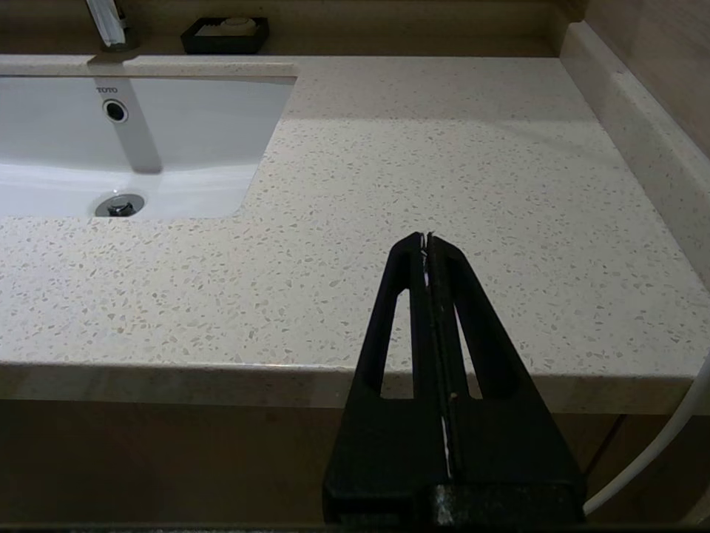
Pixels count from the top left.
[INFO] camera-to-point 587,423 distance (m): 0.26
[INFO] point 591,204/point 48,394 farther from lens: point 591,204
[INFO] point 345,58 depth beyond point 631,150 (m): 0.19
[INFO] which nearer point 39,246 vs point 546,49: point 39,246
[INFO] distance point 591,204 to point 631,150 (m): 0.07
